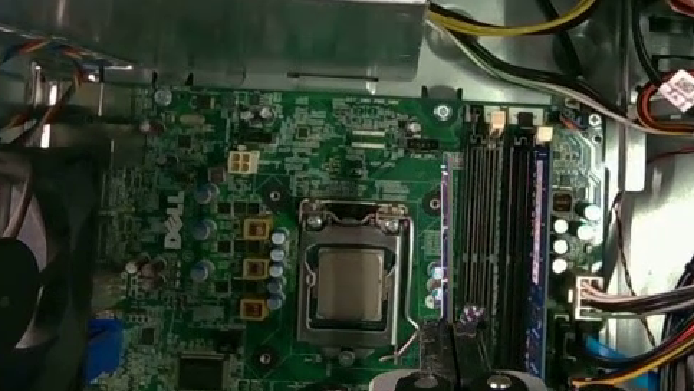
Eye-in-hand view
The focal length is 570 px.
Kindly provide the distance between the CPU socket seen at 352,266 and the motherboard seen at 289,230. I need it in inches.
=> 1.3 inches
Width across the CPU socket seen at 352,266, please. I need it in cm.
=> 4.5 centimeters
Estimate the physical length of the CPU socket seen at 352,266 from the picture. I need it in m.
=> 0.066 meters
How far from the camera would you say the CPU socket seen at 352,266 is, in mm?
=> 259 millimeters
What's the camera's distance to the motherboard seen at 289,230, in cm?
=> 26.5 centimeters
